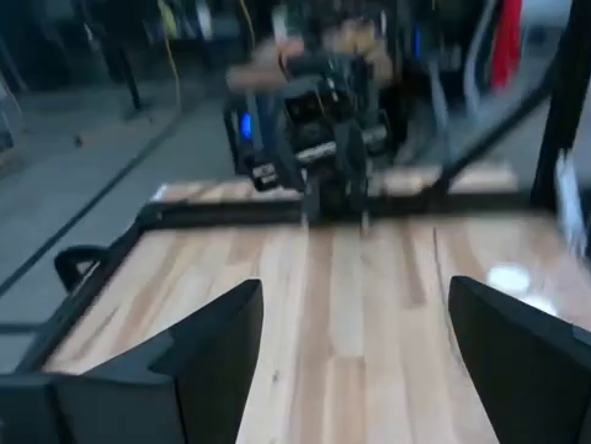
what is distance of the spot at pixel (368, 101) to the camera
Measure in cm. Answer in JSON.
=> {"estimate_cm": 48.3}
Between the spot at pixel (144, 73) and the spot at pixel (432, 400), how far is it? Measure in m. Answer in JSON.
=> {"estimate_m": 4.346}
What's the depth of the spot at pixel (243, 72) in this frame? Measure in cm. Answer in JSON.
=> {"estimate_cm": 186.5}
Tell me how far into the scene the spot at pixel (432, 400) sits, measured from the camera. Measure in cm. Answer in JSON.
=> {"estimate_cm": 41.1}
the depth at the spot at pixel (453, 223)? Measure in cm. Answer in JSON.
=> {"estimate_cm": 66.8}
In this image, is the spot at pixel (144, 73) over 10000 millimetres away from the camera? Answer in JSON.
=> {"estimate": false}
